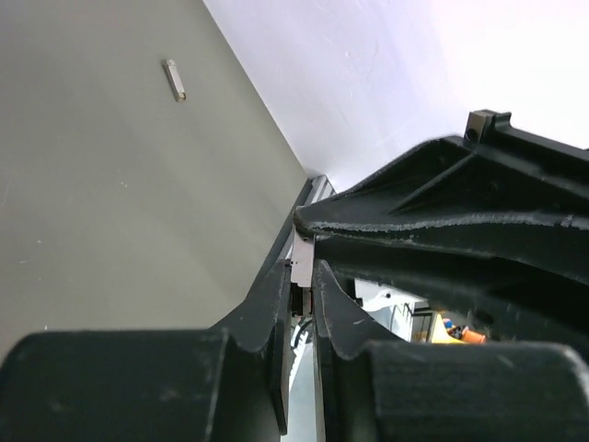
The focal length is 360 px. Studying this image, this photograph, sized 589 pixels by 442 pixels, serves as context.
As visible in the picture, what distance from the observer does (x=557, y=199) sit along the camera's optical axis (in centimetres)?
12.8

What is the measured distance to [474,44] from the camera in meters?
0.56

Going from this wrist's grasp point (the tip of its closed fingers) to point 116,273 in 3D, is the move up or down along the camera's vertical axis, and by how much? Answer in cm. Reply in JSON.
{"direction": "down", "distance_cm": 3.8}

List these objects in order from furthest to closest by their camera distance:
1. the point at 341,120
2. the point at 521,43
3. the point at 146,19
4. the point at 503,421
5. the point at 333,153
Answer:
the point at 333,153, the point at 341,120, the point at 521,43, the point at 146,19, the point at 503,421

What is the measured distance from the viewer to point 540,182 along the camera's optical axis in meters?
0.13

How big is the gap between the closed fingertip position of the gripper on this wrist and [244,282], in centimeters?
42.4

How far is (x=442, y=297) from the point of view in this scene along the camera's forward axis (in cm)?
14.4

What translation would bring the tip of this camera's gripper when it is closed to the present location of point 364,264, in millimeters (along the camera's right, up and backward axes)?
(27, 1, -2)

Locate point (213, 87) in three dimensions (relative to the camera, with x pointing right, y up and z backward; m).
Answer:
(-0.137, 0.214, -0.574)

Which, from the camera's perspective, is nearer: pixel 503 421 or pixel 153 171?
pixel 503 421

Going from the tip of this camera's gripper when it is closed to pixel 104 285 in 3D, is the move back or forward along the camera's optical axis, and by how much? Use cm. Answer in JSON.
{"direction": "forward", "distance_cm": 22.9}

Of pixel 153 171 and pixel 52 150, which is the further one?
pixel 153 171

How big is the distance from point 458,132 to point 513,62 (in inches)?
5.47

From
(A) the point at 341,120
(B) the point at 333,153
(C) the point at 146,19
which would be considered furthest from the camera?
(B) the point at 333,153

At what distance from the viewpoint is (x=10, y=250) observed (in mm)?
315

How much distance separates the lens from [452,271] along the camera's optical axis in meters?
0.14

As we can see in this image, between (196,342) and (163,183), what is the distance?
1.508 feet

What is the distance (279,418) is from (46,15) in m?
0.47

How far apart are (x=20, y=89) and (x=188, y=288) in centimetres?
27.7

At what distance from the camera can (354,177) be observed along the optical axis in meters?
0.81

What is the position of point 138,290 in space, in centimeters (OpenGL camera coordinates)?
(-18.4, -7.9, -40.9)

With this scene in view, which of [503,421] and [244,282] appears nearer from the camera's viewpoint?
[503,421]

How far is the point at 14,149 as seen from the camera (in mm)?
330

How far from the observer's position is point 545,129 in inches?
23.95

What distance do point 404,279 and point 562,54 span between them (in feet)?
1.92

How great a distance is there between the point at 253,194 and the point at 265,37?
29.1 cm

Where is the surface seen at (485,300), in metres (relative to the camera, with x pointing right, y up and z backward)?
(0.071, -0.030, -0.137)
